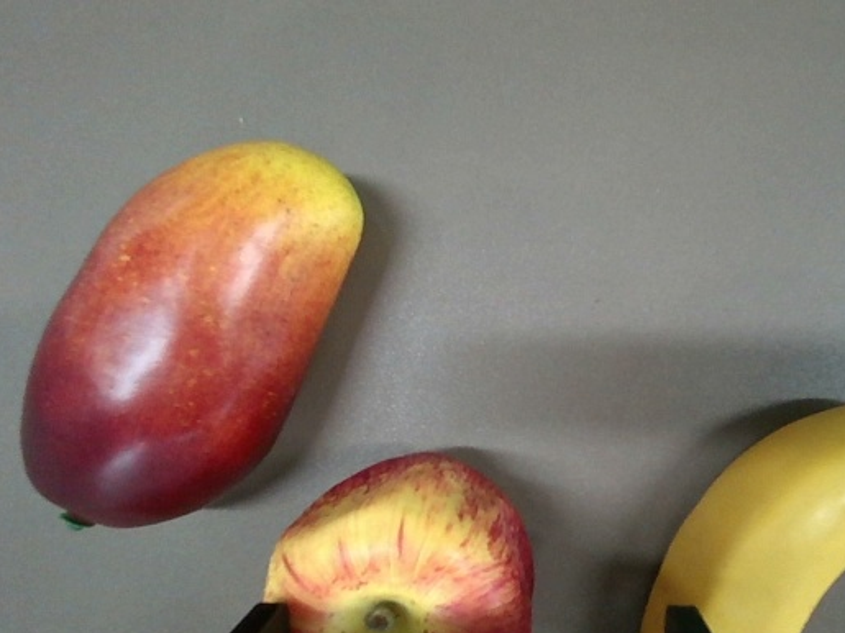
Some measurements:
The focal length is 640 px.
the red-yellow mango measured length (centimeters): 11.4
real distance the apple at [406, 604] to the red-yellow mango at [184, 328] (centimeters): 8.6
estimated depth of the banana (centimeters): 16.4
